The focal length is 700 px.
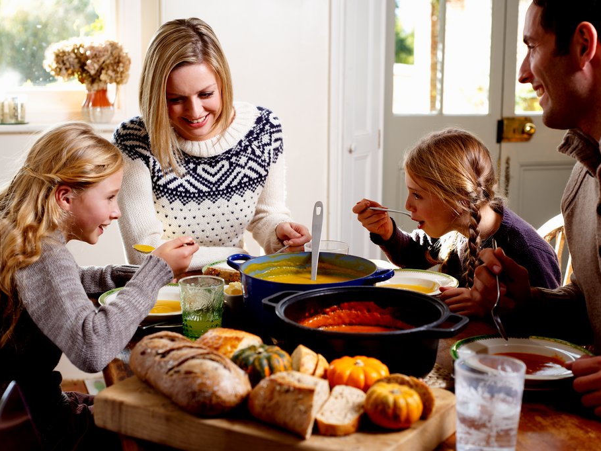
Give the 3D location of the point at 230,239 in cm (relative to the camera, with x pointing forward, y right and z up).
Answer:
(236, -24, -5)

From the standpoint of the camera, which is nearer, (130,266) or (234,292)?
(234,292)

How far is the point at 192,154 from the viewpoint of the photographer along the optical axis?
86.2 inches

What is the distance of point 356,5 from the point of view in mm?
3551

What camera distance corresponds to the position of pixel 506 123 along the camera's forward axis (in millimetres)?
4003

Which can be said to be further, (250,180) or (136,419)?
(250,180)

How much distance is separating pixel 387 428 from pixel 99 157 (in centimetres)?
97

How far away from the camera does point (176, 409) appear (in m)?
0.92

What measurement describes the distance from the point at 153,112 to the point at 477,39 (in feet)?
8.04

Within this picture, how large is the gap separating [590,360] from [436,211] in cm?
99

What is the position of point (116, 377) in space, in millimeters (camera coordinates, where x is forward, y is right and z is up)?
(1174, -308, -254)

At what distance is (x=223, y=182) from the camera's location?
2248 millimetres

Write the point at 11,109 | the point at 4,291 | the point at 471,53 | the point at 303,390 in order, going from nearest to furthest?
the point at 303,390, the point at 4,291, the point at 11,109, the point at 471,53

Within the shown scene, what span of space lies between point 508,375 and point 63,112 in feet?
9.26

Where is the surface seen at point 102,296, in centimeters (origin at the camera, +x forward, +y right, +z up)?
(155, -44, -16)

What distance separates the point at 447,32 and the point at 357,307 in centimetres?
308

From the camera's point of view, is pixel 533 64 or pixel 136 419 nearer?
pixel 136 419

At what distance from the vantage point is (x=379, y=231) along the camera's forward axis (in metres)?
2.12

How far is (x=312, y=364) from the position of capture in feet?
3.13

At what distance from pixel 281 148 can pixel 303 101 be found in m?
1.19

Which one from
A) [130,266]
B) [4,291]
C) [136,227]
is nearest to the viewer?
[4,291]

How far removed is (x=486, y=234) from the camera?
195 centimetres

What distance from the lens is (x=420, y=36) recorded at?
12.8ft
